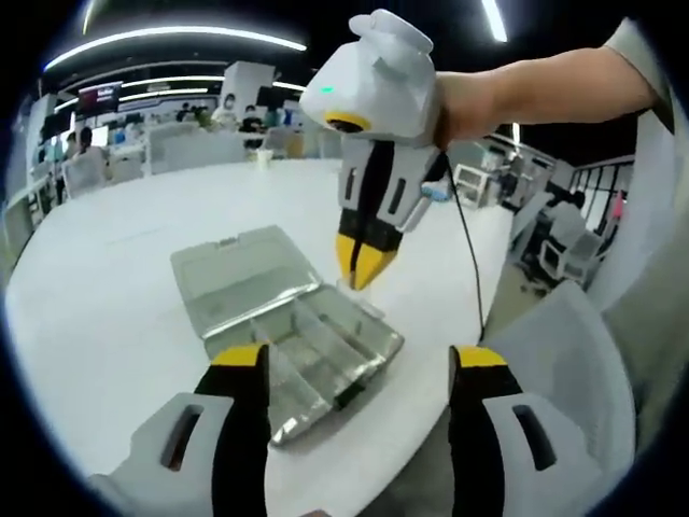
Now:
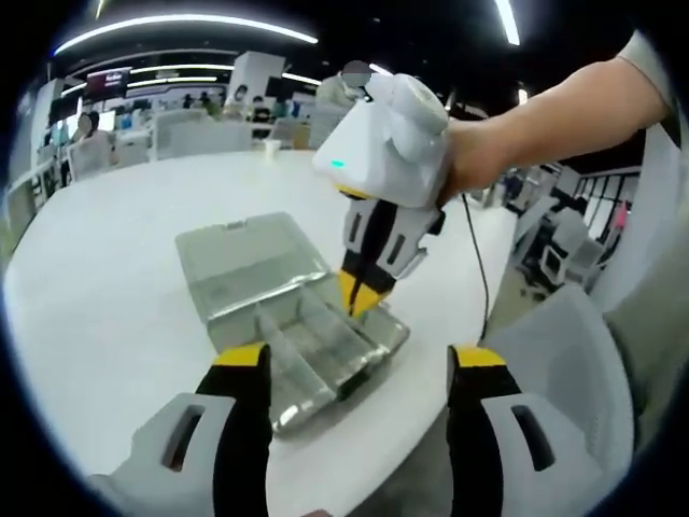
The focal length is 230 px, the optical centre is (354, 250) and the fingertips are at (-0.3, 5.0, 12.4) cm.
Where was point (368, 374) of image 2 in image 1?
[364, 385]
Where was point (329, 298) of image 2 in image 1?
[323, 309]
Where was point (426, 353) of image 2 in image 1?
[423, 360]
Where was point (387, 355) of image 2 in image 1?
[382, 365]
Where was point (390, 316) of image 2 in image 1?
[384, 325]
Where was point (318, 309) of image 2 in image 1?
[312, 321]
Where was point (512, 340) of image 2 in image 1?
[512, 342]
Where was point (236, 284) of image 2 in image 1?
[231, 301]
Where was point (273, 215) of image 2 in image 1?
[265, 229]
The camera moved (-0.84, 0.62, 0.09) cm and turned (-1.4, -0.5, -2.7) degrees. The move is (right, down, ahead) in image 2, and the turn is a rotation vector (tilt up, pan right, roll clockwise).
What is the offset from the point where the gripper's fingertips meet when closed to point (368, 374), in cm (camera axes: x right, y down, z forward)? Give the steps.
Match in image 1: (364, 385)
Lens distortion: too large to triangulate
Estimated depth: about 17.3 cm
Right of the camera: about 1.2 cm
Down from the camera: about 10.4 cm
From the fingertips = (right, down, depth) - fingertips = (1.2, 10.4, 17.3) - (-0.3, 5.0, 12.4) = (1.5, 5.4, 4.9) cm
Is that point where the fingertips would close? no
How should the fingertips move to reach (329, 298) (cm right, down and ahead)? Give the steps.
Match in image 1: (323, 309)
Lens distortion: small
Corrected for the turn = (323, 309) rotated by (1.4, 0.5, 2.7) degrees = (323, 302)
Parallax in x = 323 - 329 = -6 px, too small to triangulate
Estimated depth: about 28.0 cm
Right of the camera: about -3.0 cm
Down from the camera: about 6.0 cm
From the fingertips = (right, down, depth) - fingertips = (-3.0, 6.0, 28.0) - (-0.3, 5.0, 12.4) = (-2.7, 1.0, 15.6) cm
Is that point where the fingertips would close? no
